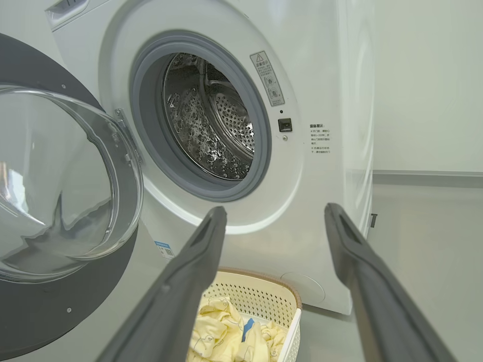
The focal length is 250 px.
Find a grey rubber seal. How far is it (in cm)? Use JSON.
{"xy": [218, 190], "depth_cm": 56.4}
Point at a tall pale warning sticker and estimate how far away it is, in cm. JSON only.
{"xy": [260, 59], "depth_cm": 36.9}
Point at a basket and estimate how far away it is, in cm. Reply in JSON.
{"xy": [264, 299], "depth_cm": 58.1}
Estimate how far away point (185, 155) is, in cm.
60.5
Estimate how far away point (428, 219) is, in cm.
84.0
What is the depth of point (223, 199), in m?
0.558
